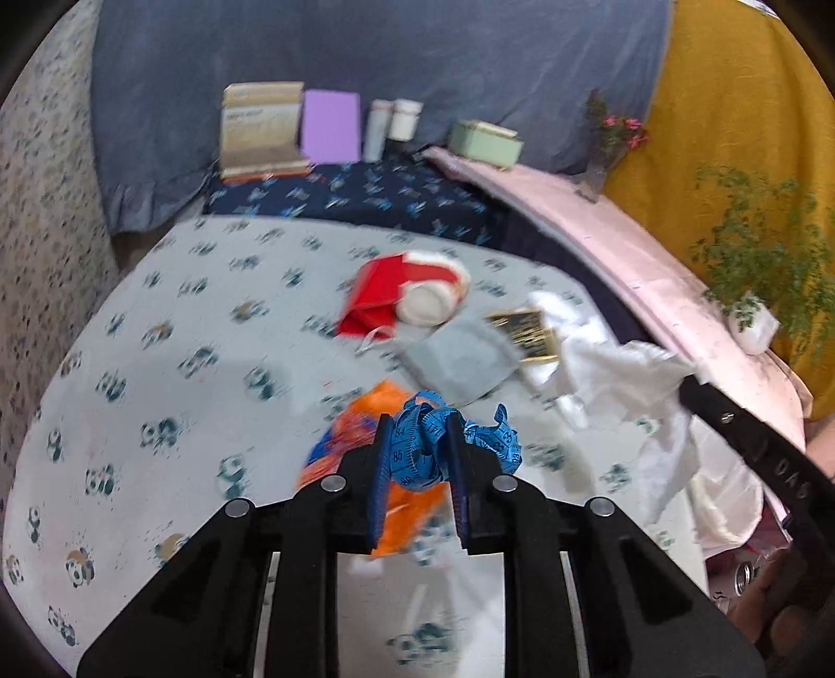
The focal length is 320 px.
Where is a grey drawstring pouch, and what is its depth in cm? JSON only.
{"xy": [468, 356], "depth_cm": 28.2}
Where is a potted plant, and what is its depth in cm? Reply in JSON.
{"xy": [616, 133], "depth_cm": 78.2}
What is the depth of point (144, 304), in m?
0.252
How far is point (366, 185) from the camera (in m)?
0.669
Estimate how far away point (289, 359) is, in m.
0.255
